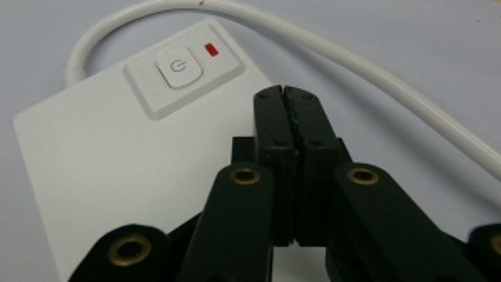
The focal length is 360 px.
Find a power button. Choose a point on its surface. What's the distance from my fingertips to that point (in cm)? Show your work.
Where the fingertips would meet: pixel (280, 116), depth ≈ 11.2 cm
Power button: pixel (179, 67), depth ≈ 13.1 cm
Forward = object depth − fingertip depth = 13.1 − 11.2 = 1.9 cm
Right of the fingertips ≈ -3.5 cm
Down from the fingertips ≈ -1.6 cm
Total distance = √(forward² + right² + down²) = √(1.9² + (-3.5)² + (-1.6)²) = 4.3 cm
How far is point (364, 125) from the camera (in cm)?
14.3
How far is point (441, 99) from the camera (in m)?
0.15
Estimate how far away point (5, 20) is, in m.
0.19
